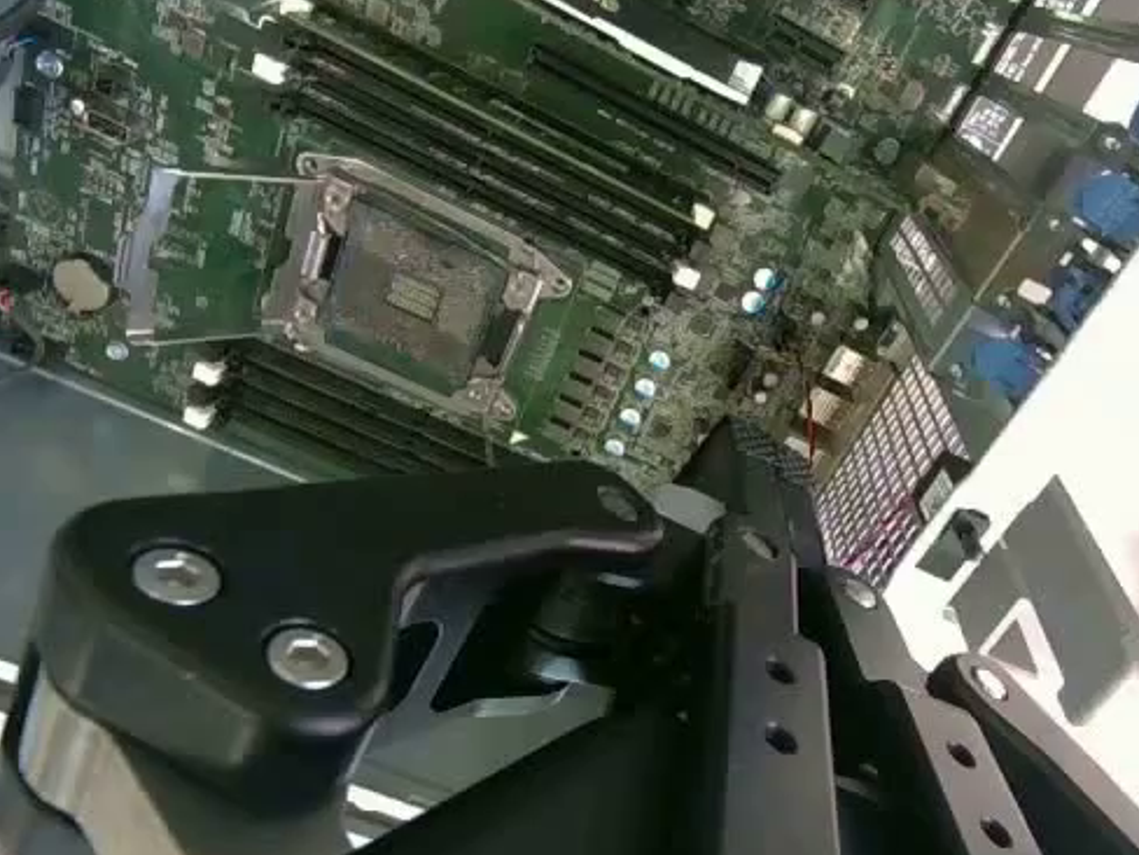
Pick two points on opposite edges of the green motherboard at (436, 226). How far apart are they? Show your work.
Actual span ≈ 32.0 cm
Endpoints: (12, 226), (888, 226)
Span in pixels = 888 - 12 = 876 px
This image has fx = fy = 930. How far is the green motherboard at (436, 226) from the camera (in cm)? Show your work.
Depth = focal length * actual span / span in pixels = 930 * 32.0 / 876 = 34.0 cm
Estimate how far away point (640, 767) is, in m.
0.086
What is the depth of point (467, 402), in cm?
36.6
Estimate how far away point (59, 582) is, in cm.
7.0
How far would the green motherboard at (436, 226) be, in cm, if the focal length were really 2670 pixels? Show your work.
Depth = focal length * actual span / span in pixels = 2670 * 32.0 / 876 = 97.5 cm
